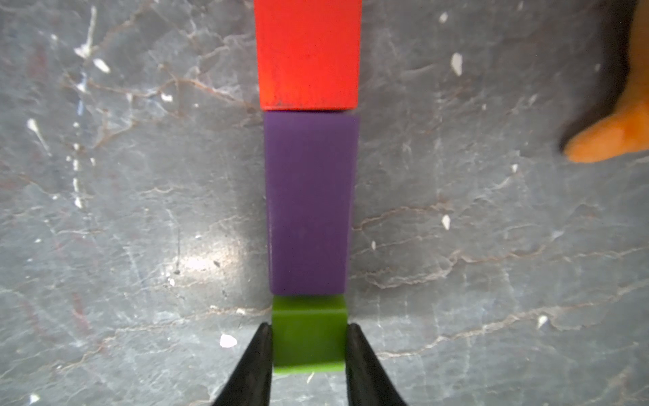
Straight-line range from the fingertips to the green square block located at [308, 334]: 0.4 in.
